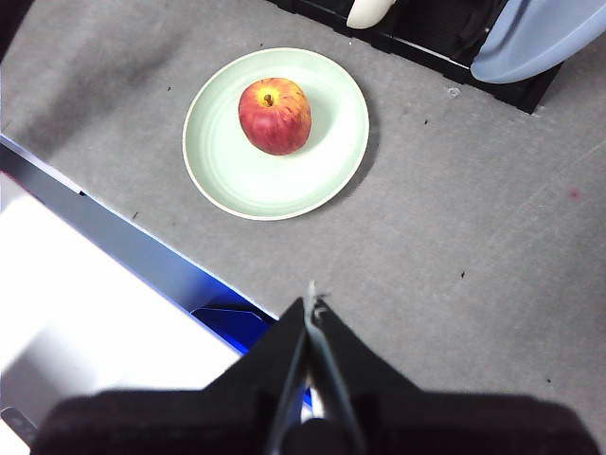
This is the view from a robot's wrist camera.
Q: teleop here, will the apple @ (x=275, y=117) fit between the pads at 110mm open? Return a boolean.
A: True
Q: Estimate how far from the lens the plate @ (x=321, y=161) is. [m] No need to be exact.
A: 0.45m
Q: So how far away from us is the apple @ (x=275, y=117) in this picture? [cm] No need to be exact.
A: 40cm
